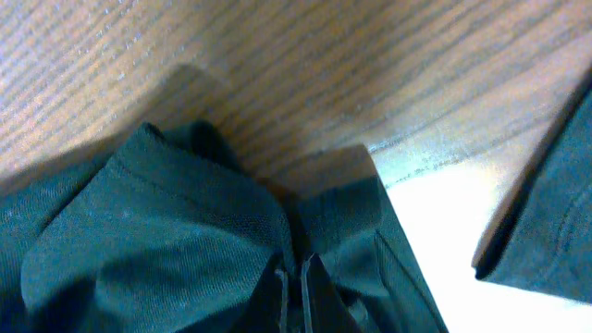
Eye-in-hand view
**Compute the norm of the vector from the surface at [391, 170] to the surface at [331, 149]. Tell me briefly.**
Straight line: 0.9 inches.

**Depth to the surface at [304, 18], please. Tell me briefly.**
About 3.5 inches.

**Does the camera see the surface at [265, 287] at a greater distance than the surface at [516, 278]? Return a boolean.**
False

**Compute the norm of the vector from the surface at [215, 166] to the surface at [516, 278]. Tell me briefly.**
Around 4.5 inches.

